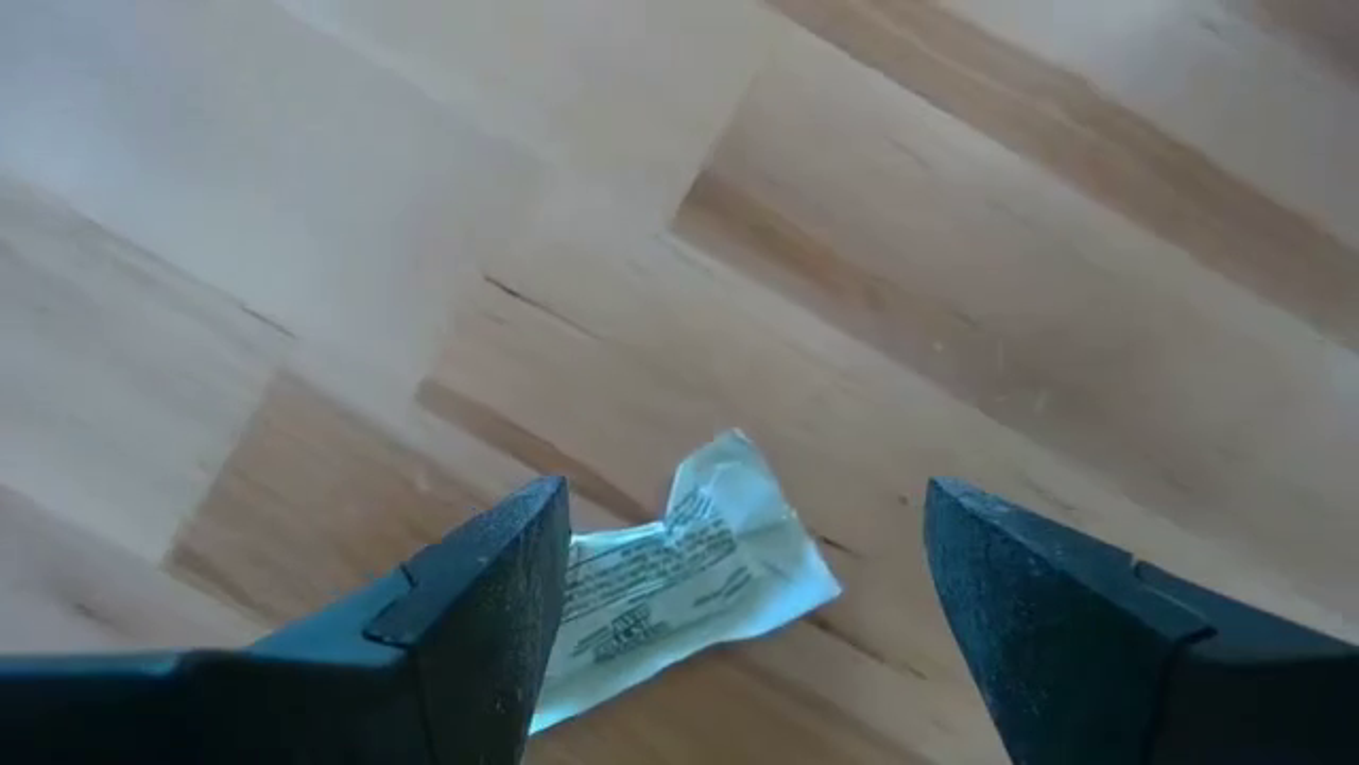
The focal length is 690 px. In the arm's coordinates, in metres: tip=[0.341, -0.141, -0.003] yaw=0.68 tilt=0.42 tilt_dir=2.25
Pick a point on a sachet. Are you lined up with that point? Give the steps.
Sachet: at (676, 572)
Spot straight below the gripper: (752, 495)
Error right in the image: about -0.013 m
Error up in the image: about -0.013 m
Image right, in the arm's axes = (cos(yaw), sin(yaw)) = (cos(0.68), sin(0.68)) = (0.778, 0.629)
Image up, in the arm's axes = (-sin(yaw), cos(yaw)) = (-0.629, 0.778)
Move = error right * image right + error up * image up = -0.013 * (0.778, 0.629) + (-0.013) * (-0.629, 0.778) = (-0.002, -0.018) m
Goal = tip + move = (0.341, -0.141) + (-0.002, -0.018) = (0.339, -0.159) m
Distance to move = sqrt((-0.002)^2 + (-0.018)^2) = 0.018 m
Lined up (within 0.02 m)? 0.018 < 0.02, so yes
